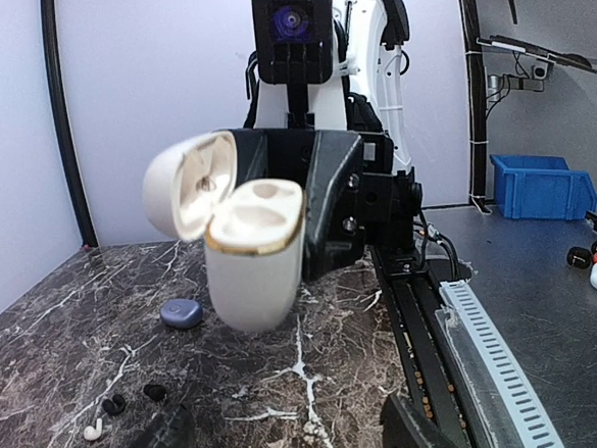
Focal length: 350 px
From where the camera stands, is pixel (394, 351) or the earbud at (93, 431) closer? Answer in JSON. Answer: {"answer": "earbud at (93, 431)"}
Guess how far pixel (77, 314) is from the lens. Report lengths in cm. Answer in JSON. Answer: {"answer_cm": 49.1}
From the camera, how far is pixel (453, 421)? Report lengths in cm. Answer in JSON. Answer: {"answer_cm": 26.0}
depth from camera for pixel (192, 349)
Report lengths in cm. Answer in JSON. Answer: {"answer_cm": 40.2}
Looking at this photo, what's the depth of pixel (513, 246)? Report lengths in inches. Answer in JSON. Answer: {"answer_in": 21.7}
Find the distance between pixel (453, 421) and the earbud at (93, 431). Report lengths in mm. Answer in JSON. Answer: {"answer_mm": 344}
